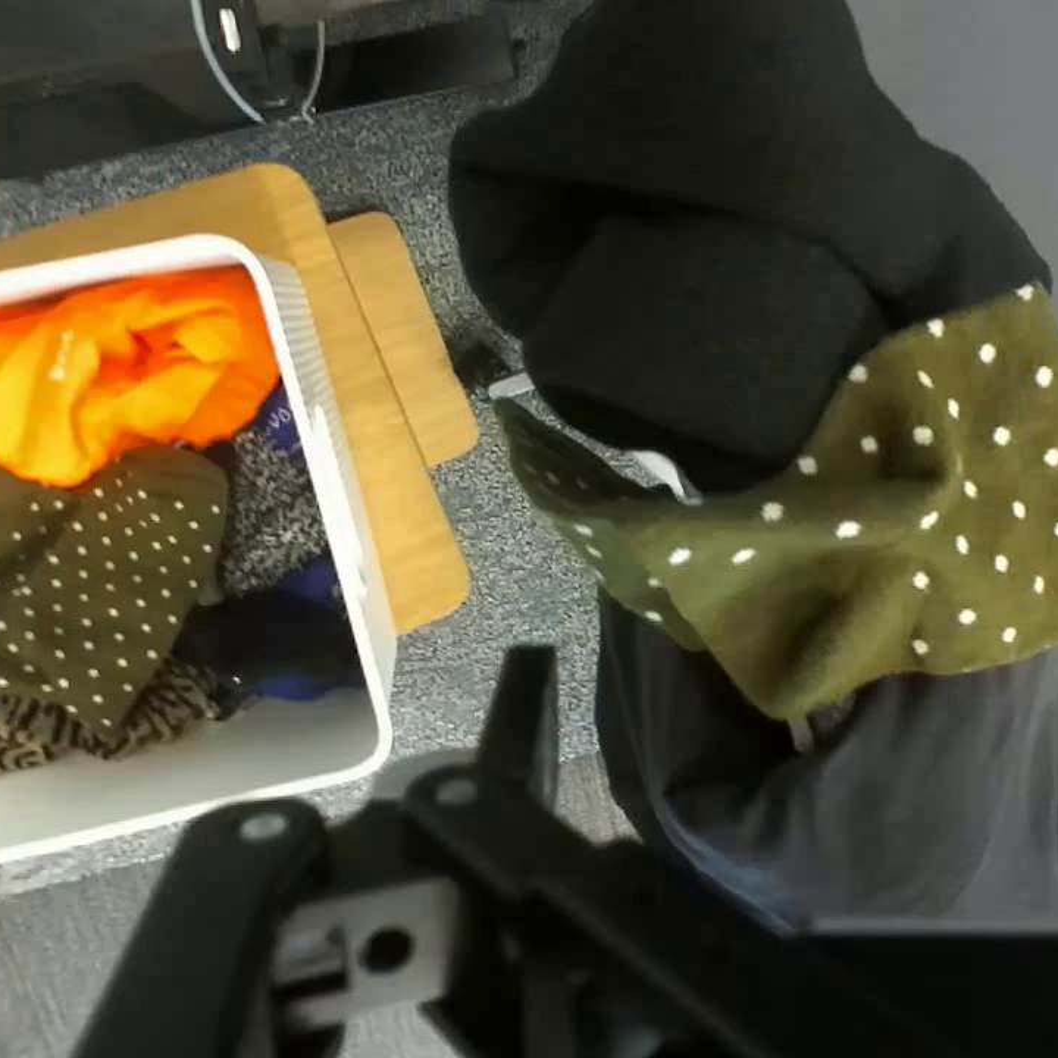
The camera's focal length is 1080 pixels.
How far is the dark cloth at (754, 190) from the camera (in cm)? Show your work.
Actual size ≈ 9.7 cm
Edges: (523, 347), (889, 100)
Size in pixels = √((889 - 523)² + (347 - 100)²) = 442 px
Depth = focal length × actual size / size in pixels = 1080 × 9.7 / 442 = 23.7 cm
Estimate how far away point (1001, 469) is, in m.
0.24
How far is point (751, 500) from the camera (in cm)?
22.5
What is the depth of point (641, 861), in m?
0.10
